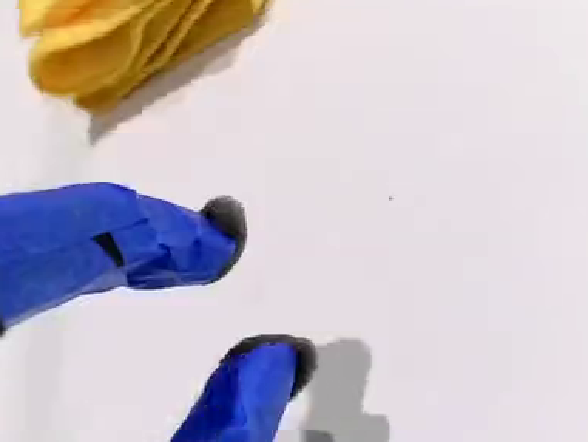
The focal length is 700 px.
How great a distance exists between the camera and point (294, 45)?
9.36 inches

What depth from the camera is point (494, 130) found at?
167mm

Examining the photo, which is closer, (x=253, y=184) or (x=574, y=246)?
(x=574, y=246)

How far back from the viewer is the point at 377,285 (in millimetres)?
173

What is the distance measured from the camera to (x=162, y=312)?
0.228m

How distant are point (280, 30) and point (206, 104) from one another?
0.126 feet

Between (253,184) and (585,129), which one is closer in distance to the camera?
(585,129)

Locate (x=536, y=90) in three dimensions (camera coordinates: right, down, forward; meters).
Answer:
(0.057, -0.031, 0.164)

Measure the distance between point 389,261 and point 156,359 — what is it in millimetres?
89

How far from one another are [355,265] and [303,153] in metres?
0.047

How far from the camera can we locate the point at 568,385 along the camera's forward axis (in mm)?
129

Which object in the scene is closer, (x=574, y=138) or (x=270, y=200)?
(x=574, y=138)

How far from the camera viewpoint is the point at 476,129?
0.560 feet

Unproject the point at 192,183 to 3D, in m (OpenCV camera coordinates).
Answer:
(-0.035, -0.013, 0.248)

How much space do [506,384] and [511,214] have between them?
0.039 meters

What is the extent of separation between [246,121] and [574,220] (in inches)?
4.98

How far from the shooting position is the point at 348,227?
0.187 meters

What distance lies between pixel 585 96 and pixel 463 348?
6.2cm

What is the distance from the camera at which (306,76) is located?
0.226 metres

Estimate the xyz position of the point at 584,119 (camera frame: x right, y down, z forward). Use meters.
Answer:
(0.064, -0.022, 0.152)

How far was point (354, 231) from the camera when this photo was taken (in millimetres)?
185
